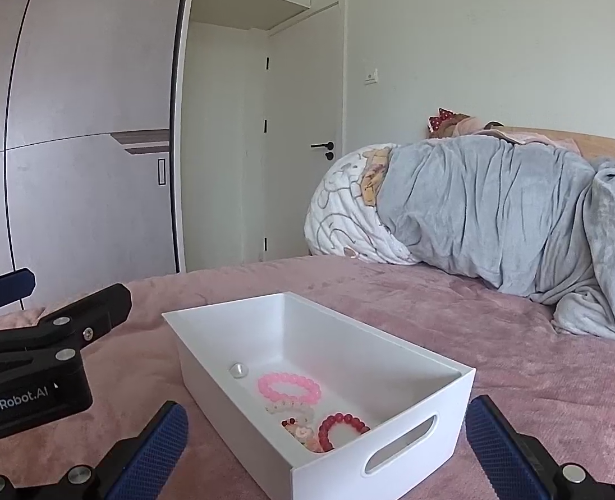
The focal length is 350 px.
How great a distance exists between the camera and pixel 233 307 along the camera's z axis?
0.43 meters

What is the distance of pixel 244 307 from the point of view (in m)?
0.44

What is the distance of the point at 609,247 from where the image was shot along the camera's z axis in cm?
46.1

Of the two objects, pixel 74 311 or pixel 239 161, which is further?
pixel 239 161

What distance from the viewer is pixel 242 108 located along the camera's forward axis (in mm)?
2514

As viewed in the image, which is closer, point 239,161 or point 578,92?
point 578,92

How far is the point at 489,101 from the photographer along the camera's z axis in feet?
4.14

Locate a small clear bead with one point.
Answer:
[237, 369]

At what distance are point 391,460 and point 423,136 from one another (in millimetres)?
1615

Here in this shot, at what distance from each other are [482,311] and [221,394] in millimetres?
590

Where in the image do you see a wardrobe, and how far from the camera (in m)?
(65,152), 1.333 m

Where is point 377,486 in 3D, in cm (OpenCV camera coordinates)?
(4.8, 16.3, 19.5)

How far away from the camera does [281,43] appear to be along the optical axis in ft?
7.70

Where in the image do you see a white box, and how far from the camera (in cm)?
[384, 480], 19.8 cm

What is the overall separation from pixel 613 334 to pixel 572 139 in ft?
2.67

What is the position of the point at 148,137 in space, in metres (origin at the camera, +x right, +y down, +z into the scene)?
(-0.827, -0.612, 1.605)

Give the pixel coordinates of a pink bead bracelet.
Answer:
(288, 386)

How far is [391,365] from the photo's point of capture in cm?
31.4

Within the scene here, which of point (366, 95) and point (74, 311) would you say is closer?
point (74, 311)

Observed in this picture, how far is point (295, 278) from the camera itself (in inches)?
30.33

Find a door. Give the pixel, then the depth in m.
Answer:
[305,141], 2.259 m

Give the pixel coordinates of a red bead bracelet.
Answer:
(342, 424)

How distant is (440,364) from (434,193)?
670 mm
